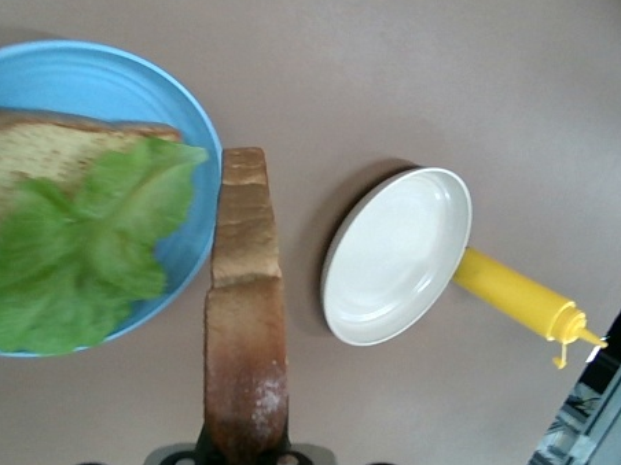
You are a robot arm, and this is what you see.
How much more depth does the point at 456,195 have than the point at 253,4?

210 mm.

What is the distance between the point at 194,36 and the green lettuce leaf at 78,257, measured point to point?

156 mm.

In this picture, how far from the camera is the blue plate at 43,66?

272 mm.

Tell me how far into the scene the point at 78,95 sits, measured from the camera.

295 mm.

